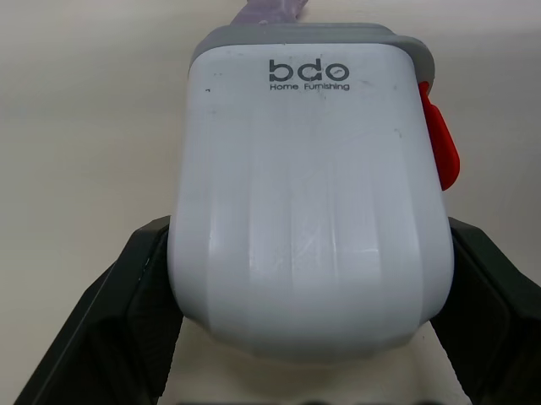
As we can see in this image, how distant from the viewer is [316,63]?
8.3 centimetres

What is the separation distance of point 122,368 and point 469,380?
70 mm

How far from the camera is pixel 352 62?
8.3 cm

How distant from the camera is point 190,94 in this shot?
0.277 ft

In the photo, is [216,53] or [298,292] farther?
[216,53]

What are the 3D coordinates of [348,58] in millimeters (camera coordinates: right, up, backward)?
(19, 36, -83)

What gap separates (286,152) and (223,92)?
0.023 metres

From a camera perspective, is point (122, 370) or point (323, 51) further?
point (323, 51)

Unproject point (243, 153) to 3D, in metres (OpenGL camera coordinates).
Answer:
(-0.006, 0.011, -0.073)

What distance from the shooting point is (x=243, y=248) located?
0.065 m

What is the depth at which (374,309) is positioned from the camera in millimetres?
62

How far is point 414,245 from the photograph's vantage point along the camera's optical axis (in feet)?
0.212

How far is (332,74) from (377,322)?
5.8 cm

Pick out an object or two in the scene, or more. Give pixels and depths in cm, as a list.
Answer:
- soap case [312,211]: 6.7 cm

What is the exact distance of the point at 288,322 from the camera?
0.061 meters

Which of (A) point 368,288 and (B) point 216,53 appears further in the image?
(B) point 216,53

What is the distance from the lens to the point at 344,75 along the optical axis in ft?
0.267
